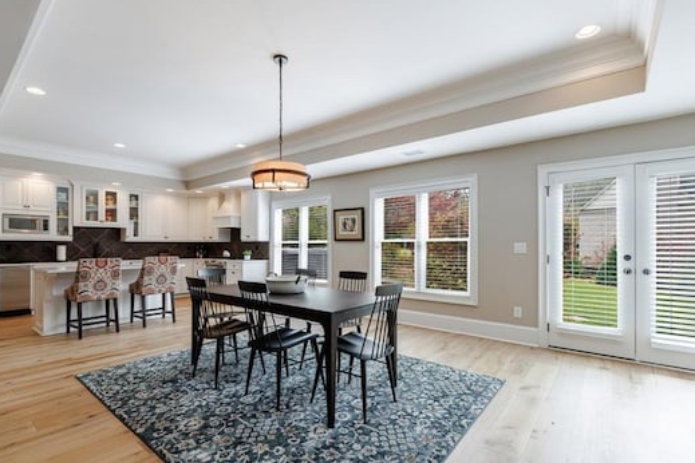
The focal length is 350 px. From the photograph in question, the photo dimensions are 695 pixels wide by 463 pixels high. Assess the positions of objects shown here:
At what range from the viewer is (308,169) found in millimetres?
5309

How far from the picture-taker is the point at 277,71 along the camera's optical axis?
3.26m

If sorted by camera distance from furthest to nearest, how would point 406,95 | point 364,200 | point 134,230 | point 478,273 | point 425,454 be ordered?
point 134,230 > point 364,200 > point 478,273 > point 406,95 > point 425,454

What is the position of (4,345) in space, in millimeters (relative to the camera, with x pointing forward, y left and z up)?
(3856, 3914, -1308)

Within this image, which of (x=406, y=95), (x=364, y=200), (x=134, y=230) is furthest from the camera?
(x=134, y=230)

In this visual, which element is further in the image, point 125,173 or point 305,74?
point 125,173

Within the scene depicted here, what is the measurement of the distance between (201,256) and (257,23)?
6362mm

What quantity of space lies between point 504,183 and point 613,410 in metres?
2.59

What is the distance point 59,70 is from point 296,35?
7.31 ft

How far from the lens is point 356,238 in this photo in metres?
5.69

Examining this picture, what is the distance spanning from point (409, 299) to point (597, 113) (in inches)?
121

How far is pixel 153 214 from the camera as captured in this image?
697 centimetres

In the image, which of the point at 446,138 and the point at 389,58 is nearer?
the point at 389,58

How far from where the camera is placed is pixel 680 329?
3.30 m

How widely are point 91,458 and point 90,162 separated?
5667 millimetres

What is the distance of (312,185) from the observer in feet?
20.8

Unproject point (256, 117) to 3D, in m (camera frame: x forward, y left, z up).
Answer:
(4.38, 1.13, 1.40)

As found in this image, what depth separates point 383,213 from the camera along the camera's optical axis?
218 inches

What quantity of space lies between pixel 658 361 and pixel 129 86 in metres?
5.77

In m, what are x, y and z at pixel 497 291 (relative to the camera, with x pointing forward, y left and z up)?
(4.36, -1.83, -0.74)

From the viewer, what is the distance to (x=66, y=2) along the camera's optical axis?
2273 mm

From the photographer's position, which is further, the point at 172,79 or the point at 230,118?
the point at 230,118

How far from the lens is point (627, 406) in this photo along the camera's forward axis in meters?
2.57
